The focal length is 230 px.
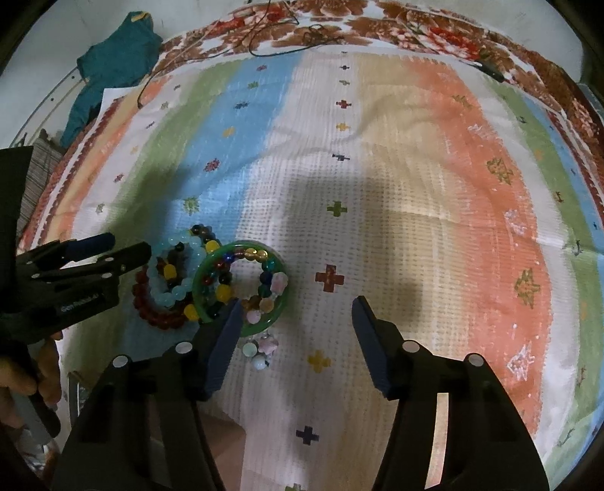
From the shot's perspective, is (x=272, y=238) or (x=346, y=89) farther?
(x=346, y=89)

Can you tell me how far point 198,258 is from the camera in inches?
7.41

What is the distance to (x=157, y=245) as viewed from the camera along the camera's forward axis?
0.648ft

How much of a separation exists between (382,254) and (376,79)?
0.28m

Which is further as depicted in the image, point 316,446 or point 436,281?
point 436,281

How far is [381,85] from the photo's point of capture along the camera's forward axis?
0.847 ft

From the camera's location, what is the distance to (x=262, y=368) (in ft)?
0.47

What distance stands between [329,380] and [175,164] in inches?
11.09

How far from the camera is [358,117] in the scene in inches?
9.11

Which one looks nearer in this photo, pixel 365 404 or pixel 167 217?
pixel 365 404

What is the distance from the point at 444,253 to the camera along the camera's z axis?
0.517 ft

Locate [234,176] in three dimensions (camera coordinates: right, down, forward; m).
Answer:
(-0.066, -0.069, 0.215)

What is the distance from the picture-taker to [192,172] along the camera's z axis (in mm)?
234

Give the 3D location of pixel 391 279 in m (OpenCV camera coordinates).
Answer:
(0.064, 0.023, 0.157)

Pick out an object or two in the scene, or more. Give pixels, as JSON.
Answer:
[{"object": "brown box", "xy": [223, 450]}, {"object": "green bangle", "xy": [211, 264]}]

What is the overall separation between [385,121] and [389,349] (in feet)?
0.79

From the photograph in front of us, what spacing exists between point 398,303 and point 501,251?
115 millimetres

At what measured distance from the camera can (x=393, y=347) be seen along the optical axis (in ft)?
0.23
